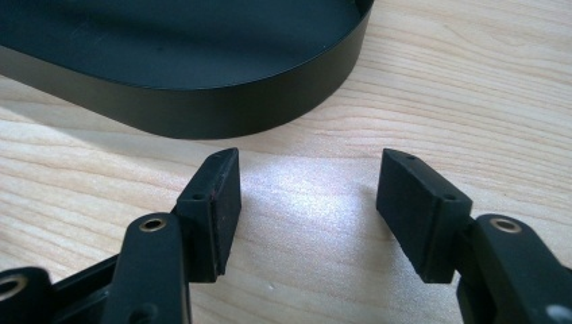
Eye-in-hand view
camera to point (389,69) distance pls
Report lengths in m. Looks like 0.144 metres.
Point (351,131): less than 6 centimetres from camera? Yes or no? no
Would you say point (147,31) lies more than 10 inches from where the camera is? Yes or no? no
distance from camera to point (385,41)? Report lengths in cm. I'd estimate 15.4 centimetres.
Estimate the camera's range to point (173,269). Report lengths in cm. 5.1 centimetres, roughly.
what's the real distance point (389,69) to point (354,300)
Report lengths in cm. approx 10.7 centimetres
